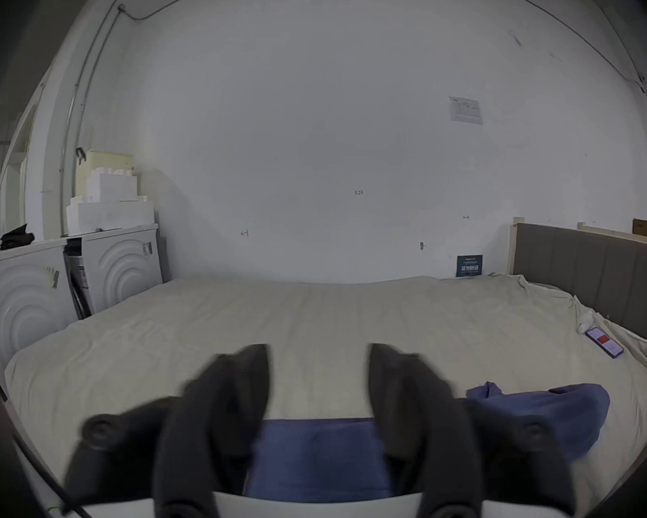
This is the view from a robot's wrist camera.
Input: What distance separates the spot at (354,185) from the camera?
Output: roughly 1.12 m
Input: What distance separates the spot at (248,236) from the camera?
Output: roughly 1.23 m
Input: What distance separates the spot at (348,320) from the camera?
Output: roughly 0.73 m
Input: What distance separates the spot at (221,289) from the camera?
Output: roughly 1.04 m
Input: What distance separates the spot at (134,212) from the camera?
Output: roughly 1.02 m
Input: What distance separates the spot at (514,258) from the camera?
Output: roughly 1.01 m
